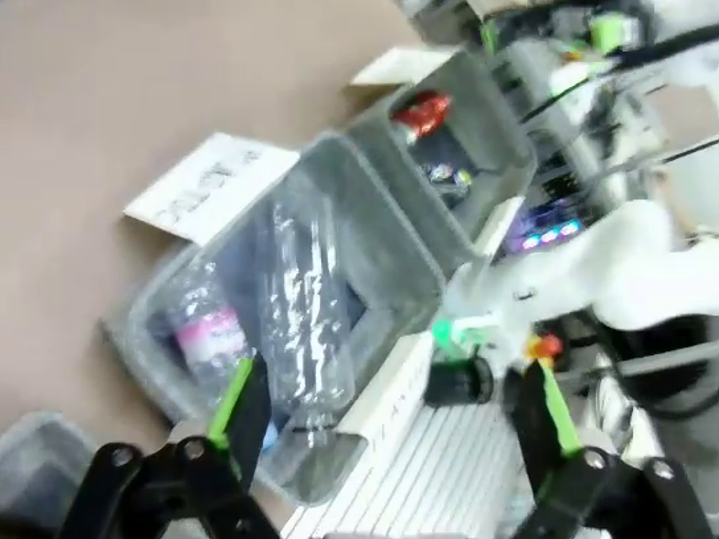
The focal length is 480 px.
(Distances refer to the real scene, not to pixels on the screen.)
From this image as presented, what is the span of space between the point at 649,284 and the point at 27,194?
735 millimetres

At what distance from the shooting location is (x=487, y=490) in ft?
2.721

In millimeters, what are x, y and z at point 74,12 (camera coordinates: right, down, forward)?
(-300, -268, 389)

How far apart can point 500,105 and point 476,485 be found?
0.668 m

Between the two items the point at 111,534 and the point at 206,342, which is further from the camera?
the point at 206,342

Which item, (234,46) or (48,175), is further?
(234,46)

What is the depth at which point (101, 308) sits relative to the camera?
0.366 meters

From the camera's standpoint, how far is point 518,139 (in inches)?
28.13

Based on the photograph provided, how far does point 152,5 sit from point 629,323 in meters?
0.752

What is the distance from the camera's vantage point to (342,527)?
0.615m

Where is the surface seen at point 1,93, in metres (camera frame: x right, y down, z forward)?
(-0.329, -0.160, 0.332)

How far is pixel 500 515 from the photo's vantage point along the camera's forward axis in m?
0.836

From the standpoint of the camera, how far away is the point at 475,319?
0.811 meters

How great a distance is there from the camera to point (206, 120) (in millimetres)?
473

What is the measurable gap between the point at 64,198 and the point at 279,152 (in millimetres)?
198

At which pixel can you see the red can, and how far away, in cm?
(422,114), 64.3 cm

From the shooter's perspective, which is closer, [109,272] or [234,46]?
[109,272]

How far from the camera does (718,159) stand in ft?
7.023
